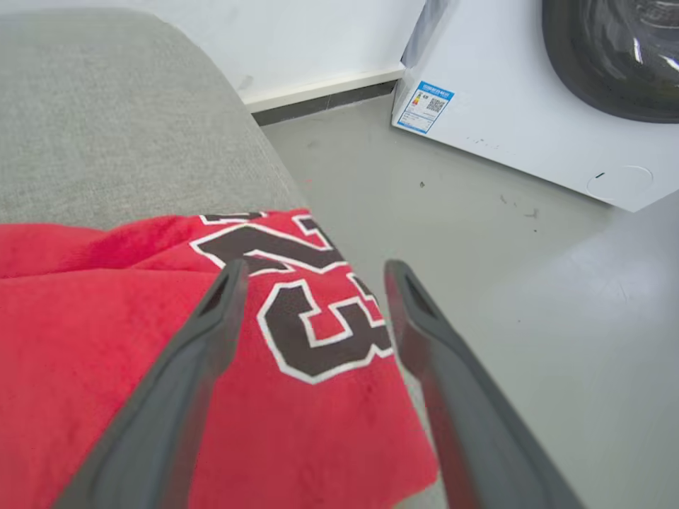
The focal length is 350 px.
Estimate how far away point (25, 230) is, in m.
0.142
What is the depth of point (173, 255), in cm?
14.8
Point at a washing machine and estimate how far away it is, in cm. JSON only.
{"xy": [510, 120], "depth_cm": 74.1}
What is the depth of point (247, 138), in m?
0.238
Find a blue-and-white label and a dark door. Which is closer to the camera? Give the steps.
Blue-and-white label: at (424, 108), depth: about 76.9 cm
Dark door: at (658, 49), depth: about 46.3 cm
Depths: 46.3 < 76.9
Answer: dark door
